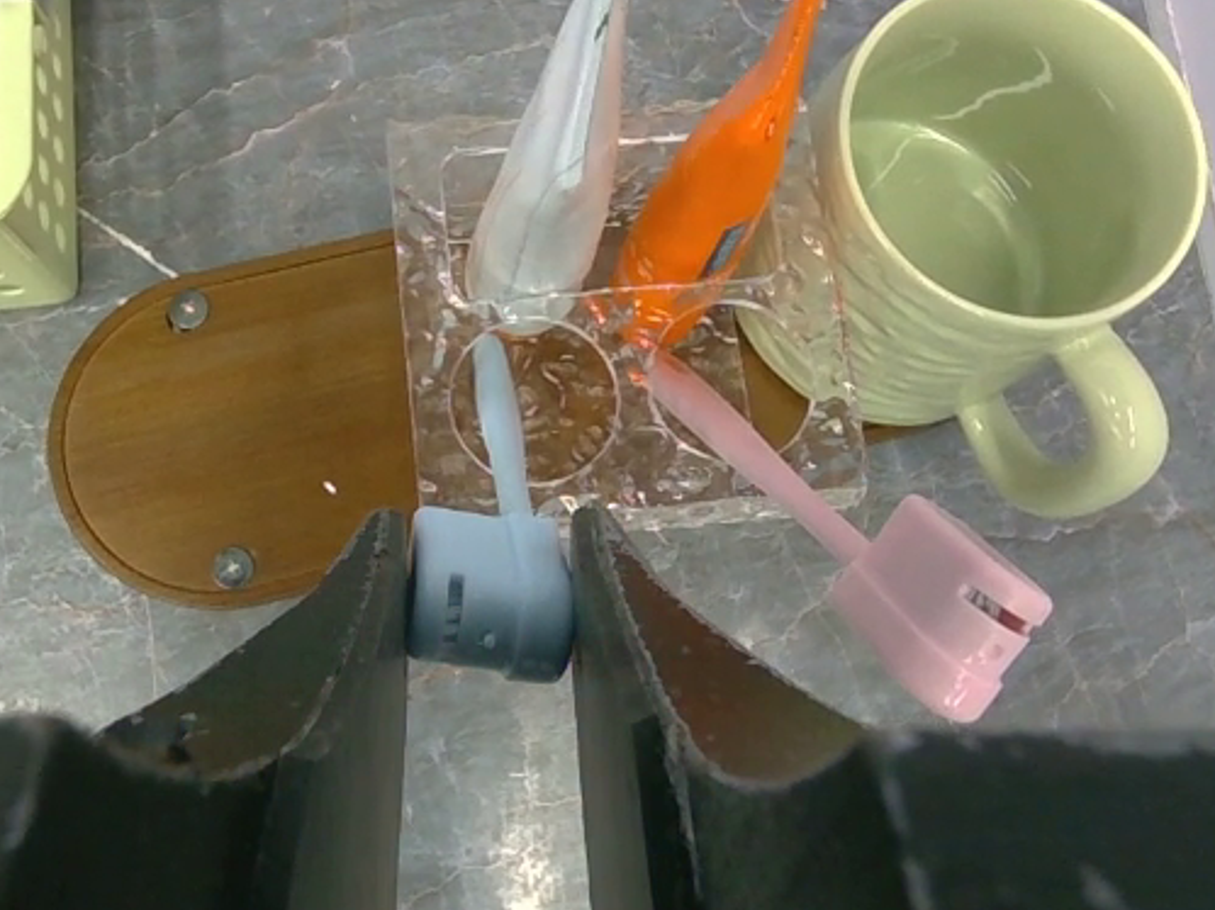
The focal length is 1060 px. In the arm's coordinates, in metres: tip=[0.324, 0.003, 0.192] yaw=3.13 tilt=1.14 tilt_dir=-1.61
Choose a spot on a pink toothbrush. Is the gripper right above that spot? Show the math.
Pink toothbrush: pixel (938, 599)
Going straight down, the gripper lands at: (494, 527)
Gap right in the image: about 0.060 m
Gap up in the image: about -0.010 m
Image right, in the arm's axes = (cos(yaw), sin(yaw)) = (cos(3.13), sin(3.13)) = (-1.000, 0.012)
Image up, in the arm's axes = (-sin(yaw), cos(yaw)) = (-0.012, -1.000)
Move = gap right * image right + gap up * image up = 0.060 * (-1.000, 0.012) + (-0.010) * (-0.012, -1.000) = (-0.060, 0.011) m
Goal = tip + move = (0.324, 0.003) + (-0.060, 0.011) = (0.264, 0.014) m
Length of the move = sqrt((-0.060)^2 + 0.011^2) = 0.061 m
Lined up (within 0.02 m)? 0.061 >= 0.02, so no
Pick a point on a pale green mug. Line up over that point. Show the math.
Pale green mug: pixel (1009, 152)
Going straight down, the gripper lands at: (494, 527)
Gap right in the image: about 0.160 m
Gap up in the image: about 0.133 m
Image right, in the arm's axes = (cos(yaw), sin(yaw)) = (cos(3.13), sin(3.13)) = (-1.000, 0.012)
Image up, in the arm's axes = (-sin(yaw), cos(yaw)) = (-0.012, -1.000)
Move = gap right * image right + gap up * image up = 0.160 * (-1.000, 0.012) + 0.133 * (-0.012, -1.000) = (-0.162, -0.131) m
Goal = tip + move = (0.324, 0.003) + (-0.162, -0.131) = (0.162, -0.128) m
Length of the move = sqrt((-0.162)^2 + (-0.131)^2) = 0.208 m
Lined up to begin with (within 0.02 m)? 0.208 >= 0.02, so no
